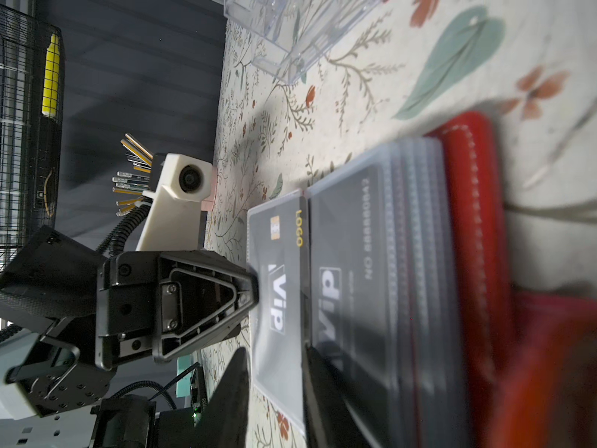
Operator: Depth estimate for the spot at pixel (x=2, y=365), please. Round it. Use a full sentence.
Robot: The camera sees the spot at pixel (x=2, y=365) at a depth of 18 centimeters.
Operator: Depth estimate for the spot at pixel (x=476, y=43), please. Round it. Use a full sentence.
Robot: The camera sees the spot at pixel (x=476, y=43) at a depth of 7 centimeters.
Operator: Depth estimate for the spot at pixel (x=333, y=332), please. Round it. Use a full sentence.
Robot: The camera sees the spot at pixel (x=333, y=332) at a depth of 9 centimeters.
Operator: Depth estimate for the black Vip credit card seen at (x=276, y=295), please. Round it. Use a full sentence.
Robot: The camera sees the black Vip credit card seen at (x=276, y=295) at a depth of 12 centimeters.
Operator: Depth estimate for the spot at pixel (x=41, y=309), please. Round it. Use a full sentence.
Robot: The camera sees the spot at pixel (x=41, y=309) at a depth of 16 centimeters.
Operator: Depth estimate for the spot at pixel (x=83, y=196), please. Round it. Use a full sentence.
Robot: The camera sees the spot at pixel (x=83, y=196) at a depth of 52 centimeters.
